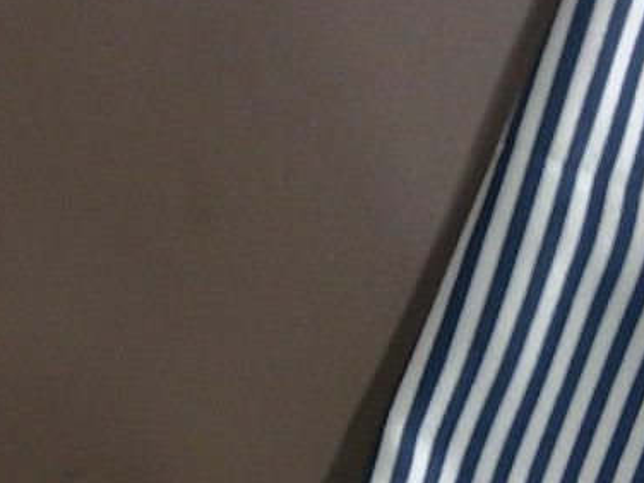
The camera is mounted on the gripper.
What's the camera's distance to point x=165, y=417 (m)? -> Roughly 0.144 m.
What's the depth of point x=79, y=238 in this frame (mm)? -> Roughly 140 mm.
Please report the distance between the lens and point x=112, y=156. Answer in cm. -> Roughly 13.9 cm.
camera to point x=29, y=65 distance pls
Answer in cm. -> Roughly 13.7 cm.
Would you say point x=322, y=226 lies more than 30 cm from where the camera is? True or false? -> False.
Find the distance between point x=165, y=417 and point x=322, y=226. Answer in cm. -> Roughly 4.4 cm.
